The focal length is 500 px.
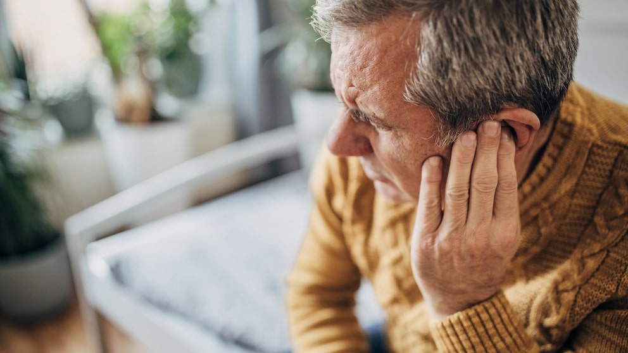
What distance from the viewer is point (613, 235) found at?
0.67 metres

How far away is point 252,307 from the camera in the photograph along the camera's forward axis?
1271 mm

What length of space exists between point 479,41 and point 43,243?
201 centimetres

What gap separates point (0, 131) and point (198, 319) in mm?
1108

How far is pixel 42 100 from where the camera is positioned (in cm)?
232

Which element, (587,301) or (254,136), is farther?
(254,136)

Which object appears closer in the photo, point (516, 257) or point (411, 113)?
point (411, 113)

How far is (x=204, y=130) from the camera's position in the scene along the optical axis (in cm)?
293

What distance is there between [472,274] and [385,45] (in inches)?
12.8

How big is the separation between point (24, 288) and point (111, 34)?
1148 millimetres

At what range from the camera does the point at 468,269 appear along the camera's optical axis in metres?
0.66

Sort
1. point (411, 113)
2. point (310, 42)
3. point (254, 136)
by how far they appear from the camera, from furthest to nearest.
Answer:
1. point (254, 136)
2. point (310, 42)
3. point (411, 113)

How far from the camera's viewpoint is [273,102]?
9.37 ft

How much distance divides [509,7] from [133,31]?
2.19 m

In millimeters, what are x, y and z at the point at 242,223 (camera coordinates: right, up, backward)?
(-238, -156, -1655)

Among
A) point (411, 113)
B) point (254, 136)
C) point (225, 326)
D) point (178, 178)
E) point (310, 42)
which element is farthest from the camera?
point (254, 136)

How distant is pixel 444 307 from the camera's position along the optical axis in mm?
704

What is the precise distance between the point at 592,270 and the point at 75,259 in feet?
4.18

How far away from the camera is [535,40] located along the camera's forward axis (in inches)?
20.5

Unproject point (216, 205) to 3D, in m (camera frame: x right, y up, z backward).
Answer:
(-0.37, -0.11, -1.88)

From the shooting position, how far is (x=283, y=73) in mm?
2666

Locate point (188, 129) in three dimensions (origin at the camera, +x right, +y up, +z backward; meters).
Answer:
(-0.68, 0.25, -2.70)
